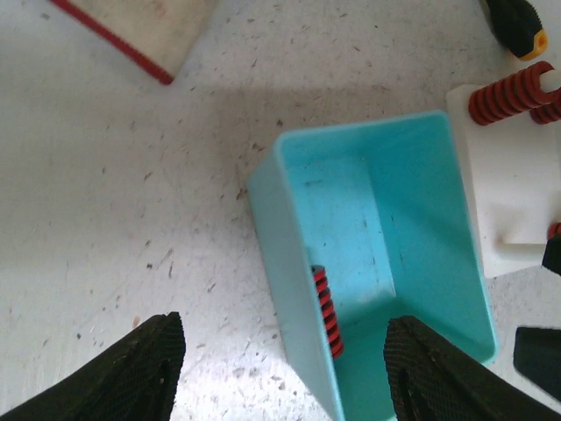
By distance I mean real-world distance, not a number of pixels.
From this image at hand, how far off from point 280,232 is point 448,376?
11.5 cm

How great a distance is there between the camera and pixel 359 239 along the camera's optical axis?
244 millimetres

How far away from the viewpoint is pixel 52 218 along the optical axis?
17.9 cm

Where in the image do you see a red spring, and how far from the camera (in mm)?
[513,92], 247 mm

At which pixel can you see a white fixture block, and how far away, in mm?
(518, 189), 299 mm

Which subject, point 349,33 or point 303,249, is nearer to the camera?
point 303,249

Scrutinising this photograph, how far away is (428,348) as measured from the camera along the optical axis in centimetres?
7.4

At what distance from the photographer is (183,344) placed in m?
0.097

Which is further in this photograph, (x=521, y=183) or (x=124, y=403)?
(x=521, y=183)

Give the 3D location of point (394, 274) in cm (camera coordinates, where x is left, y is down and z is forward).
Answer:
(-8.0, 4.4, 25.1)

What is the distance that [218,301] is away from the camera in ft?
0.676

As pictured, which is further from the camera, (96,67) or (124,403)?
(96,67)

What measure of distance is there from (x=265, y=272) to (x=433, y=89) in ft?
0.684

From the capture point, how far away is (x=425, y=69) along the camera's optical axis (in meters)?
0.284

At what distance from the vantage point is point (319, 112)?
241 millimetres

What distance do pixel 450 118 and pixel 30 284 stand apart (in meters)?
0.317

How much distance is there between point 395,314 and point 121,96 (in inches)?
9.07

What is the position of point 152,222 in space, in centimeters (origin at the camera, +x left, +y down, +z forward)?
(7.6, 0.4, 19.6)

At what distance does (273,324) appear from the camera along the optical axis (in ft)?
0.721
